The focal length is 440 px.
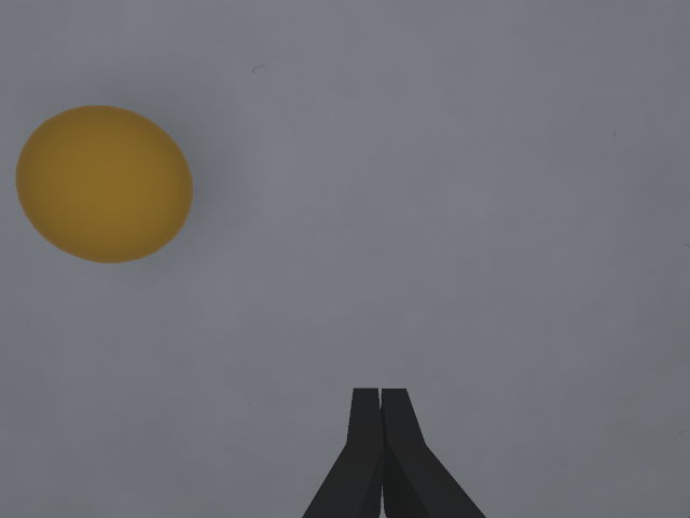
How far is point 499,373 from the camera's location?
10.41 inches

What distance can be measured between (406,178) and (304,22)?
3.50 inches

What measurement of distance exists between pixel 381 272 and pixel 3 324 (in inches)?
8.28

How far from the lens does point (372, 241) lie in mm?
237

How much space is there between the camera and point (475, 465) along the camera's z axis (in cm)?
28.4

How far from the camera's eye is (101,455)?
26.9 centimetres

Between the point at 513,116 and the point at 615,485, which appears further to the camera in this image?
the point at 615,485

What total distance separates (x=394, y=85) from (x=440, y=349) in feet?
0.49

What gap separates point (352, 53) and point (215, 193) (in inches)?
3.82

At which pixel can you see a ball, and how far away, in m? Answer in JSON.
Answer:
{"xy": [104, 183], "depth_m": 0.160}

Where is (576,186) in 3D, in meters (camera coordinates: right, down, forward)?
(0.123, -0.039, 0.233)

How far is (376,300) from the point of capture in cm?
24.7

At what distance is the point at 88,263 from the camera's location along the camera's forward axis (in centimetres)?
23.3

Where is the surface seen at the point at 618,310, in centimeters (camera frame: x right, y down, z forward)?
(16.0, 3.0, 25.5)

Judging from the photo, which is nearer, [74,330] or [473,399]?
[74,330]

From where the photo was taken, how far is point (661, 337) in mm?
262

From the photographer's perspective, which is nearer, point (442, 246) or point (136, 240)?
point (136, 240)

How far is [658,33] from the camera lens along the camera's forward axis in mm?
213
